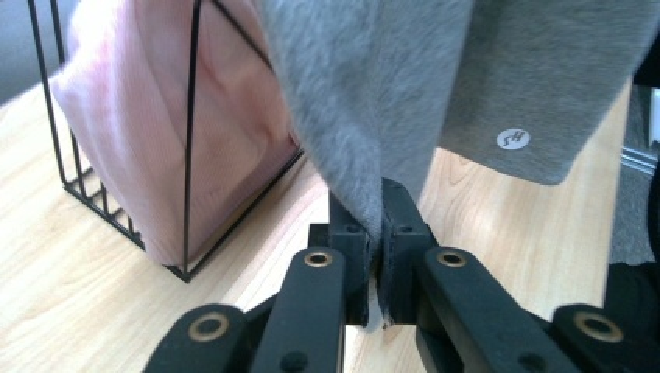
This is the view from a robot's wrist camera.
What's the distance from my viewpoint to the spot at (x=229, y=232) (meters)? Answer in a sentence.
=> It's 0.284m away.
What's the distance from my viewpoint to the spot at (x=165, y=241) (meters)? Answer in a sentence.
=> It's 0.232m away.
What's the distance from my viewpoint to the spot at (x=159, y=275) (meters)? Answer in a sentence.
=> It's 0.264m away.
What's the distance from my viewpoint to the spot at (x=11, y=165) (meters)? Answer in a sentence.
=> It's 0.326m away.
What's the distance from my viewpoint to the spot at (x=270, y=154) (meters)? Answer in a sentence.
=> It's 0.298m away.
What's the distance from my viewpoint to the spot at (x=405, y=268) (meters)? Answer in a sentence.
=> It's 0.079m away.
